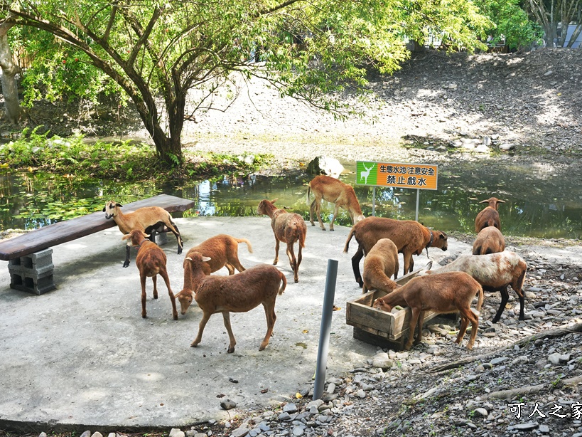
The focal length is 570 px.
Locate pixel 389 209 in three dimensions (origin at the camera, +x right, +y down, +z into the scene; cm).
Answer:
(244, -22, 1414)

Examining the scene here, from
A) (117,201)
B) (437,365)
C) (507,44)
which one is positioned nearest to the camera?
(437,365)

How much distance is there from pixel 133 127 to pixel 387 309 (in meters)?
20.5

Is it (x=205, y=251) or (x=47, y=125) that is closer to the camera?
(x=205, y=251)

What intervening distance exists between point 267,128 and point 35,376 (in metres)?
20.0

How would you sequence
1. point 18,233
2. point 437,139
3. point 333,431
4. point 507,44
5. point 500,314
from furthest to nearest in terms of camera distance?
point 507,44 > point 437,139 > point 18,233 > point 500,314 > point 333,431

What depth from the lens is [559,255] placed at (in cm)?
925

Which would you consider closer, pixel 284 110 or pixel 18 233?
pixel 18 233

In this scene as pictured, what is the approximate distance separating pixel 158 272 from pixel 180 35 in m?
8.72

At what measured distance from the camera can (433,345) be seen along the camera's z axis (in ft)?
20.4

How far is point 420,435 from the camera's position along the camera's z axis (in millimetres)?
4129

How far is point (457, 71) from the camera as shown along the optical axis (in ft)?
91.1

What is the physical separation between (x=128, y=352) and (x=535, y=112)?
72.3 feet

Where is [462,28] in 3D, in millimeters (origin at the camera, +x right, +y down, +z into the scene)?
(6686, -7396, 22218)

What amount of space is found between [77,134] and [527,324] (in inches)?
696

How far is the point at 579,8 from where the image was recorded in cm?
3162

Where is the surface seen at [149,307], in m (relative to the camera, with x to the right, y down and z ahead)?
(-1.81, 1.13, 7.29)

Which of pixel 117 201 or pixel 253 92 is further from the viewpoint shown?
pixel 253 92

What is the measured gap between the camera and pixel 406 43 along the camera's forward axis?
3059cm

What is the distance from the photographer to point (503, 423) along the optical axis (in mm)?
3978

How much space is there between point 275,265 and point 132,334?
2.76 meters

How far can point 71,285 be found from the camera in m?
8.01

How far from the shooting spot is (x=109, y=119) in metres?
24.9
